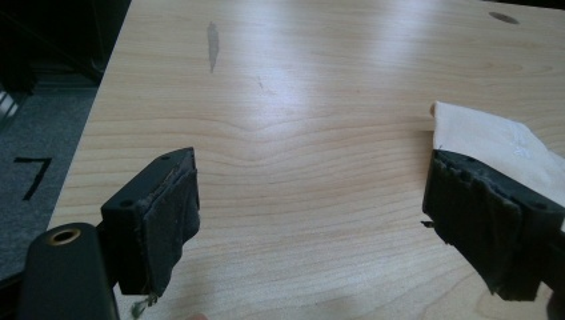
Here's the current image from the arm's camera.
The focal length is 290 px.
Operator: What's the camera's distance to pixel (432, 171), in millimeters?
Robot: about 91 millimeters
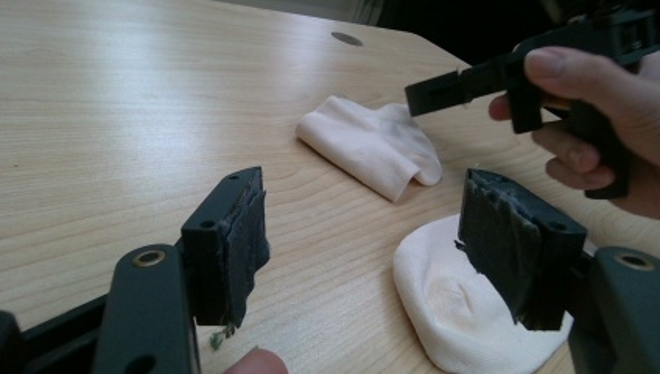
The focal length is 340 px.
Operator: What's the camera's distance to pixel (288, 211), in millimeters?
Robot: about 176 millimeters
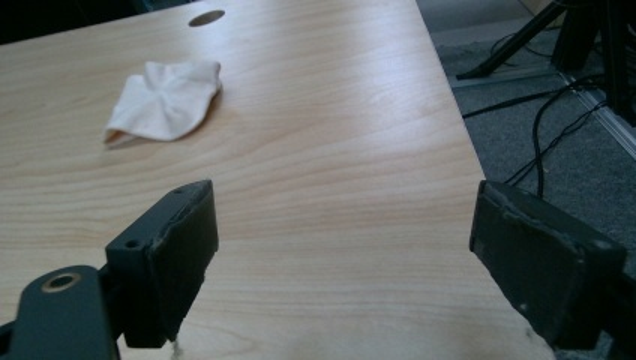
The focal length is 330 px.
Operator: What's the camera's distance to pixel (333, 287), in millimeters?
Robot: about 133 millimeters
